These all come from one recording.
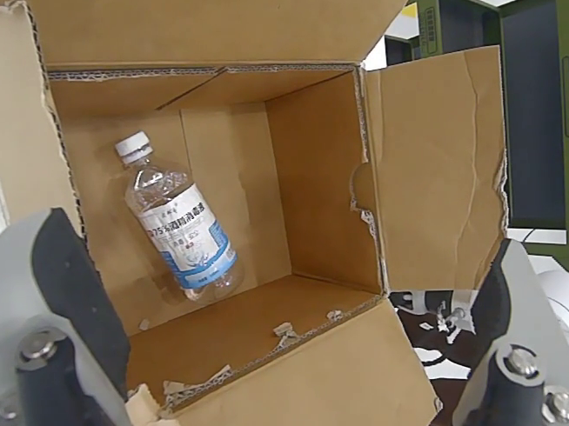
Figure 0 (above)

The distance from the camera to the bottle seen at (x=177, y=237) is 34.0 cm.
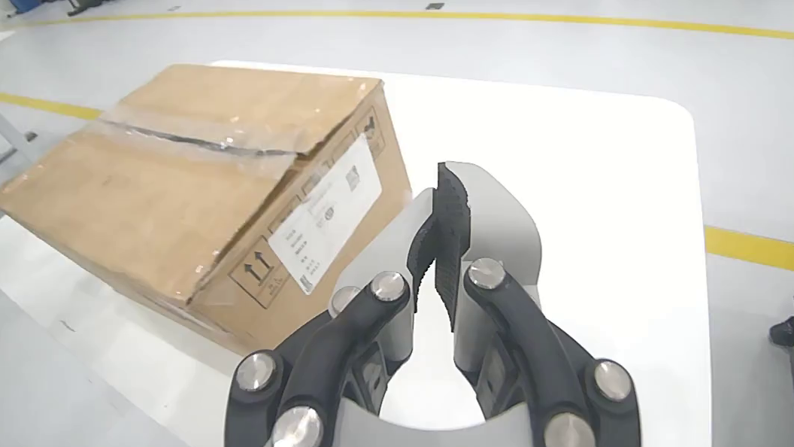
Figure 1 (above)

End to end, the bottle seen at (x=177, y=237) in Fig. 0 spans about 14.2 cm.
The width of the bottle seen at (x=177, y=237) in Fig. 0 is 5.6 cm.
